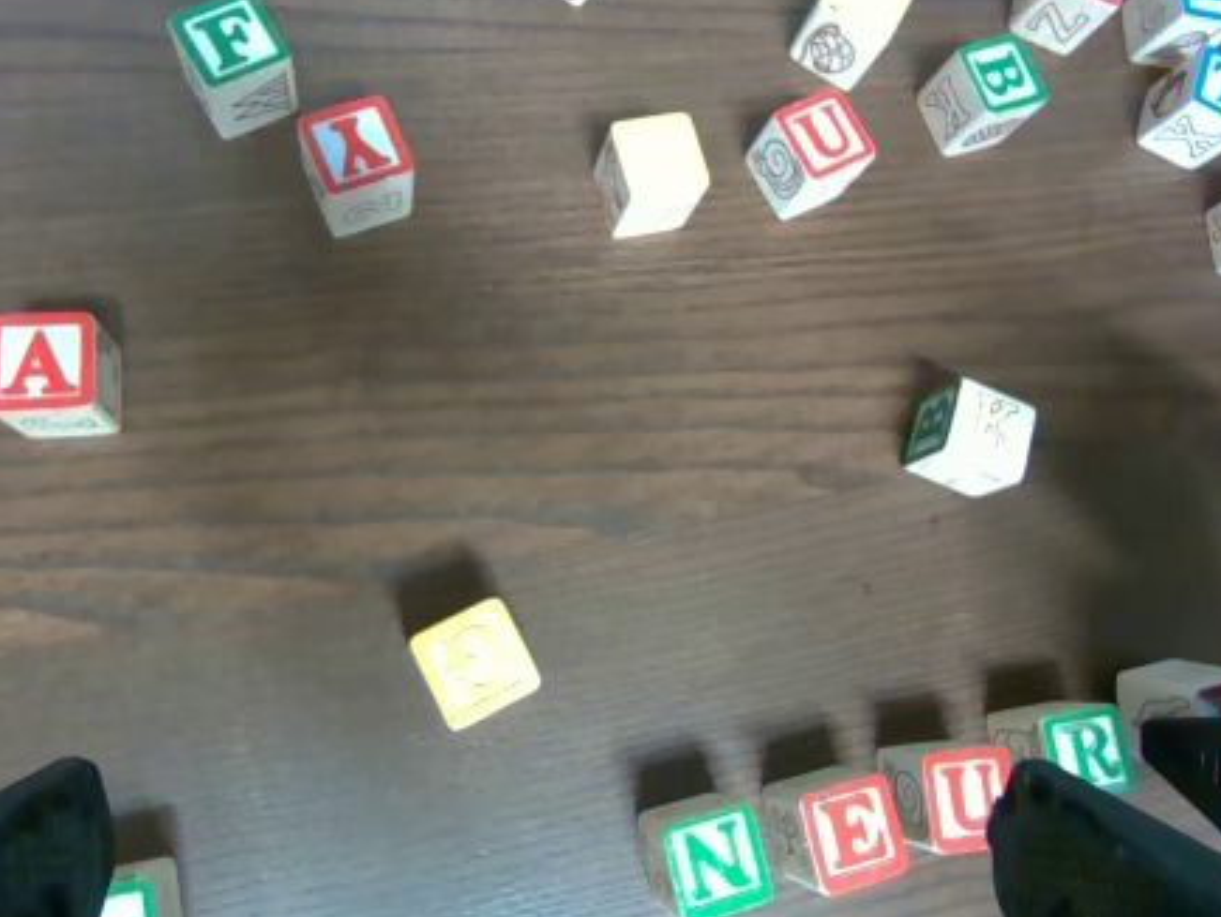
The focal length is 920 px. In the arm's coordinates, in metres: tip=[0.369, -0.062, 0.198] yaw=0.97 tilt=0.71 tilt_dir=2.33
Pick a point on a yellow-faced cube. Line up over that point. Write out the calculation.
Yellow-faced cube: pixel (476, 668)
Going straight down, the gripper lands at: (424, 745)
Error right in the image ≈ 0.014 m
Error up in the image ≈ 0.023 m
Image right, in the arm's axes = (cos(yaw), sin(yaw)) = (cos(0.97), sin(0.97)) = (0.565, 0.825)
Image up, in the arm's axes = (-sin(yaw), cos(yaw)) = (-0.825, 0.565)
Move = error right * image right + error up * image up = 0.014 * (0.565, 0.825) + 0.023 * (-0.825, 0.565) = (-0.011, 0.025) m
New position = tip + move = (0.369, -0.062) + (-0.011, 0.025) = (0.358, -0.037) m
Length of the move = sqrt((-0.011)^2 + 0.025^2) = 0.027 m
Lined up to begin with (within 0.02 m)? 0.027 >= 0.02, so no
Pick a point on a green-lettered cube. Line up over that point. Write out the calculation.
Green-lettered cube: pixel (234, 54)
Going straight down, the gripper lands at: (424, 745)
Error right in the image ≈ -0.072 m
Error up in the image ≈ 0.217 m
Image right, in the arm's axes = (cos(yaw), sin(yaw)) = (cos(0.97), sin(0.97)) = (0.565, 0.825)
Image up, in the arm's axes = (-sin(yaw), cos(yaw)) = (-0.825, 0.565)
Move = error right * image right + error up * image up = -0.072 * (0.565, 0.825) + 0.217 * (-0.825, 0.565) = (-0.220, 0.063) m
New position = tip + move = (0.369, -0.062) + (-0.220, 0.063) = (0.149, 0.001) m
Length of the move = sqrt((-0.220)^2 + 0.063^2) = 0.229 m
Lined up to begin with (within 0.02 m)? 0.229 >= 0.02, so no
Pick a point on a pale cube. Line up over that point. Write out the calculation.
Pale cube: pixel (972, 423)
Going straight down, the gripper lands at: (424, 745)
Error right in the image ≈ 0.181 m
Error up in the image ≈ 0.109 m
Image right, in the arm's axes = (cos(yaw), sin(yaw)) = (cos(0.97), sin(0.97)) = (0.565, 0.825)
Image up, in the arm's axes = (-sin(yaw), cos(yaw)) = (-0.825, 0.565)
Move = error right * image right + error up * image up = 0.181 * (0.565, 0.825) + 0.109 * (-0.825, 0.565) = (0.012, 0.211) m
New position = tip + move = (0.369, -0.062) + (0.012, 0.211) = (0.381, 0.149) m
Length of the move = sqrt(0.012^2 + 0.211^2) = 0.211 m
Lined up to begin with (within 0.02 m)? 0.211 >= 0.02, so no
